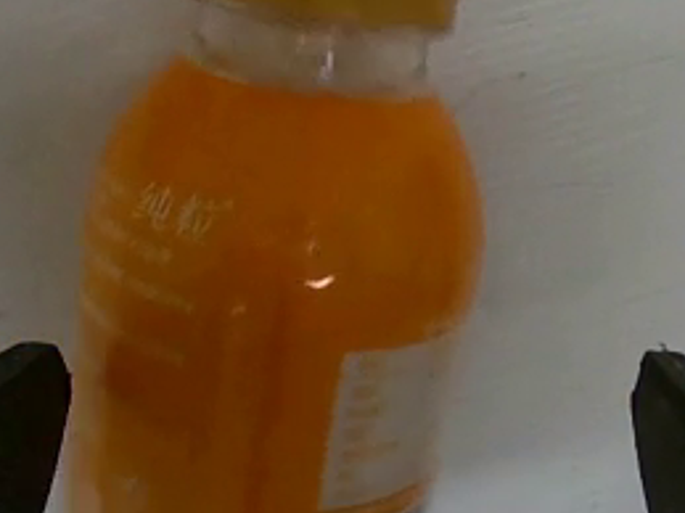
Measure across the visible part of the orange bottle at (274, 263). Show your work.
Actual size ≈ 5.5 cm
Edges: (89, 222), (466, 306)
Apparent size = sqrt((466 - 89)^2 + (306 - 222)^2) = 386 px
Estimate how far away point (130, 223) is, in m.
0.140
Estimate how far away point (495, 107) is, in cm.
19.5
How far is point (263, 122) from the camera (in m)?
0.139
